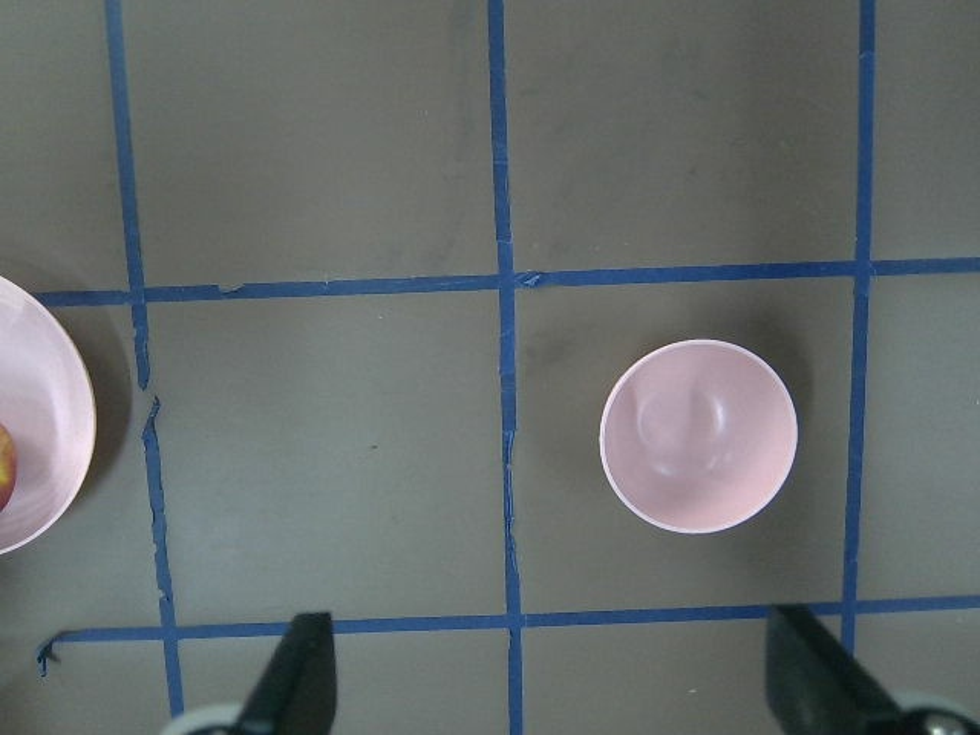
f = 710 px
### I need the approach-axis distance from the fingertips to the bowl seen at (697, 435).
12.4 in

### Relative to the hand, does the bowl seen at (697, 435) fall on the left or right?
right

